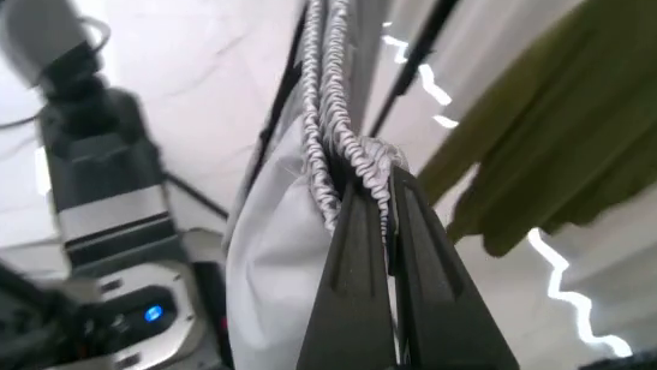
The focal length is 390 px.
From the lens, point (x=221, y=47) is about 1.55m away.
The distance between the camera and point (x=266, y=51) comes out to 1.61m.
From where the picture was taken, point (x=426, y=0) is about 1.64m away.
Out of point (x=238, y=171) and point (x=39, y=260), the one further from the camera is point (x=238, y=171).
